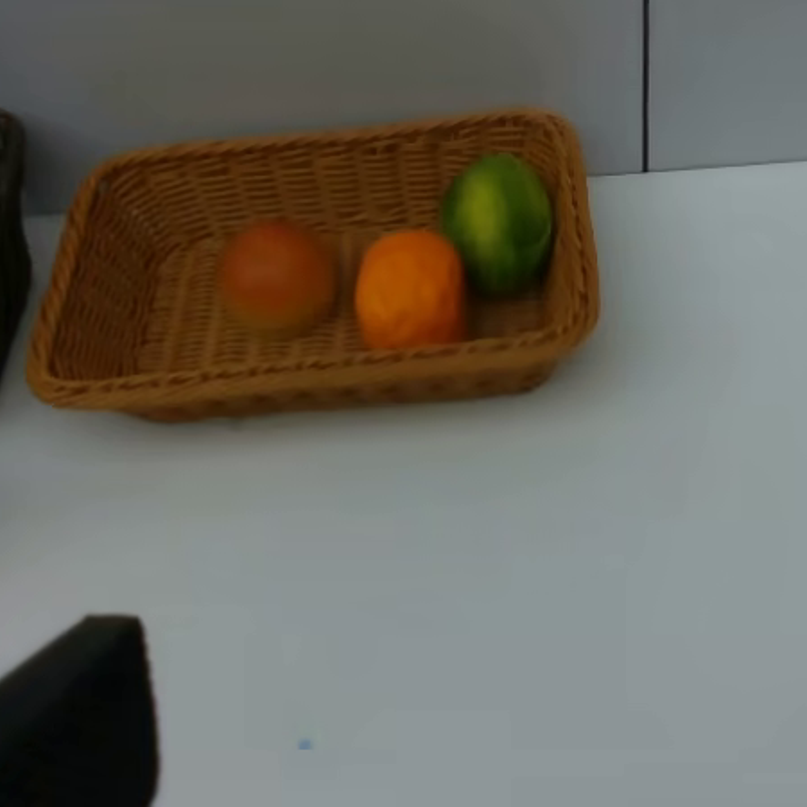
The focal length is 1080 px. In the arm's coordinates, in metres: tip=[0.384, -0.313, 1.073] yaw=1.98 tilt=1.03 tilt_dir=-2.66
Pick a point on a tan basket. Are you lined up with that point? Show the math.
Tan basket: pixel (298, 379)
Spot straight below the gripper: below the picture
Error right in the picture ≈ -0.143 m
Error up in the picture ≈ 0.269 m
Picture right, in the arm's axes = (cos(yaw), sin(yaw)) = (cos(1.98), sin(1.98)) = (-0.398, 0.917)
Picture up, in the arm's axes = (-sin(yaw), cos(yaw)) = (-0.917, -0.398)
Move = error right · picture right + error up · picture up = -0.143 · (-0.398, 0.917) + 0.269 · (-0.917, -0.398) = (-0.190, -0.238) m
New position = tip + move = (0.384, -0.313) + (-0.190, -0.238) = (0.194, -0.551) m
Distance to move = √((-0.190)² + (-0.238)²) = 0.305 m
Lined up (within 0.02 m)? 0.305 ≥ 0.02, so no
